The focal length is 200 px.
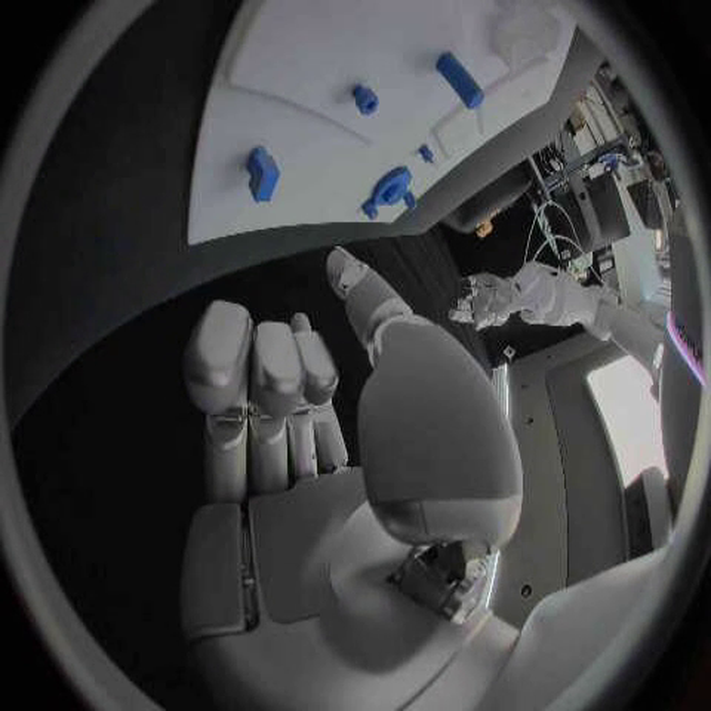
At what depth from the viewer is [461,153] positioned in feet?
0.77

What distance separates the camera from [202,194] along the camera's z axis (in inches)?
3.96

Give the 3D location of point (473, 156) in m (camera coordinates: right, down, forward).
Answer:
(0.242, -0.312, 0.273)

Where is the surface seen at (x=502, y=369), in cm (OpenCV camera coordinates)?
(199.0, 15.7, 215.1)

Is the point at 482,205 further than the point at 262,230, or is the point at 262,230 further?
the point at 482,205

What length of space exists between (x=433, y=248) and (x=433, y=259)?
0.547ft

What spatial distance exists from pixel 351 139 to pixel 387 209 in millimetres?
213

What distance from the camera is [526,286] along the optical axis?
0.31m

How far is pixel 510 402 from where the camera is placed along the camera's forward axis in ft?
5.81

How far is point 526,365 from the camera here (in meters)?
1.85

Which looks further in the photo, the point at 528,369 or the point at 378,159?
the point at 528,369

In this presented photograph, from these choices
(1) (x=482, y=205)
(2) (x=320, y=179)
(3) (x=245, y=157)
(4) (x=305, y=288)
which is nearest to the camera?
(3) (x=245, y=157)

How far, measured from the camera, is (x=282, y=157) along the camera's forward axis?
119 mm

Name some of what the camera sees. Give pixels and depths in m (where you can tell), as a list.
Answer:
- disc (390, 187): 0.233 m
- board (326, 89)

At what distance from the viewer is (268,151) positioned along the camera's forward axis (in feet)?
0.35

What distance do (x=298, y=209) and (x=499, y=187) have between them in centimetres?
141.5

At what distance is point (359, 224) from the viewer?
1.113 ft

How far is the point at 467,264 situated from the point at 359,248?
186.4 centimetres
